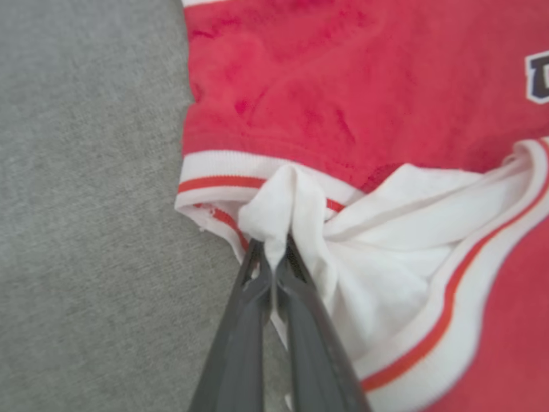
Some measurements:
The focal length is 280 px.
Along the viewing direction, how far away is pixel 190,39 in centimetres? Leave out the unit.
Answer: 11.4
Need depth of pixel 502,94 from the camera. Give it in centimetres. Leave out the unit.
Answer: 12.2
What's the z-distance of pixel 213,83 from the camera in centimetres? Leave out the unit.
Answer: 10.8
